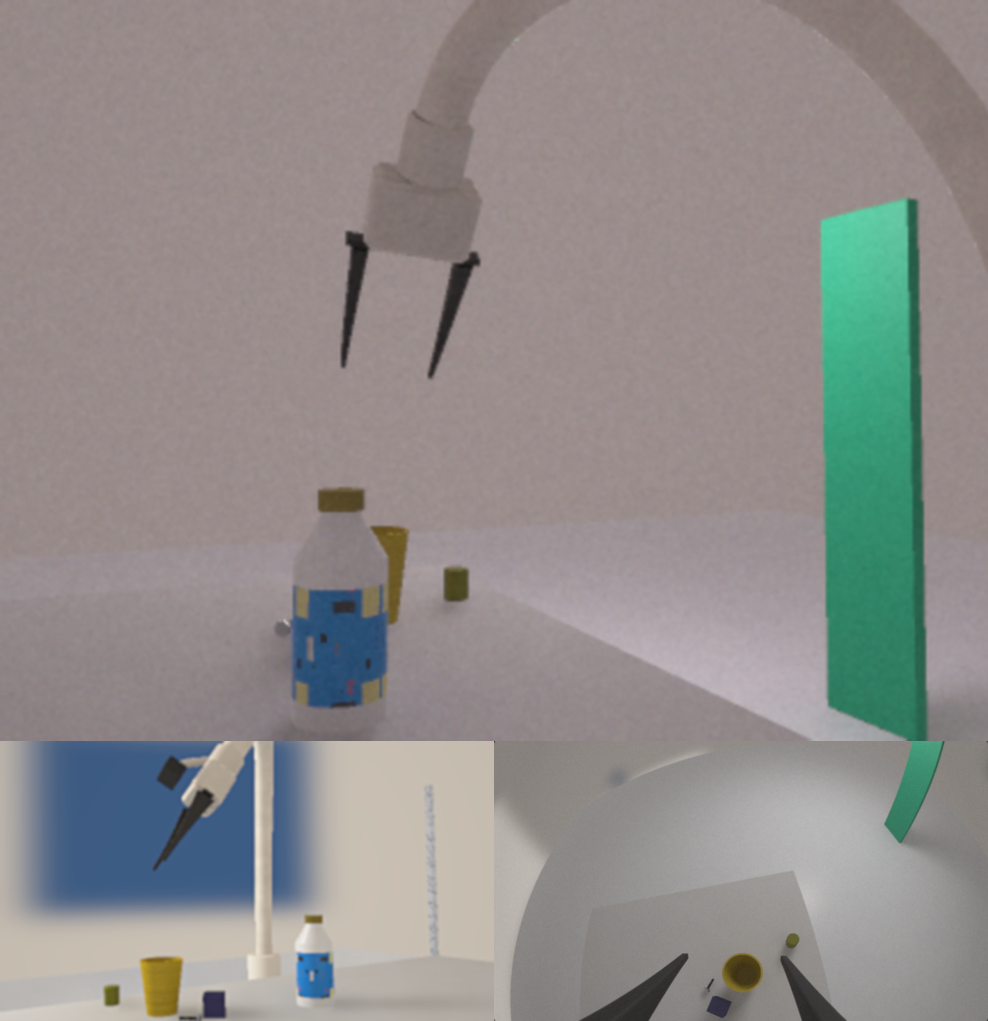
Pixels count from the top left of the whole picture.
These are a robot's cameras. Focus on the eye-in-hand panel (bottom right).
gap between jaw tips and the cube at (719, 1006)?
216 millimetres
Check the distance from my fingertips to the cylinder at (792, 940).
222 millimetres
